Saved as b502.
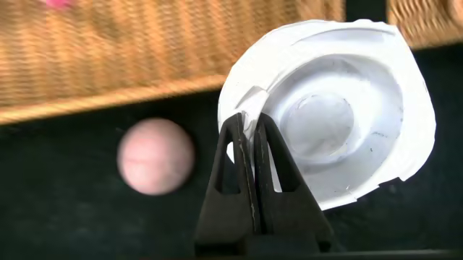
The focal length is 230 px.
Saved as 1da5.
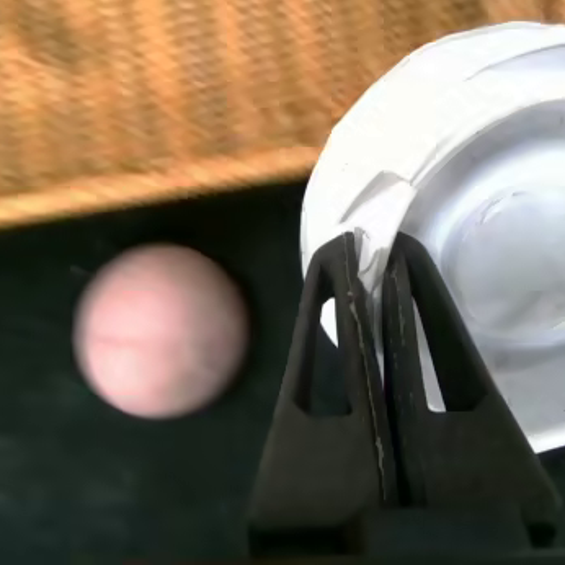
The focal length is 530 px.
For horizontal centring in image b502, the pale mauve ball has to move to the right.
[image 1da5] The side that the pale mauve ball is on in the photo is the left.
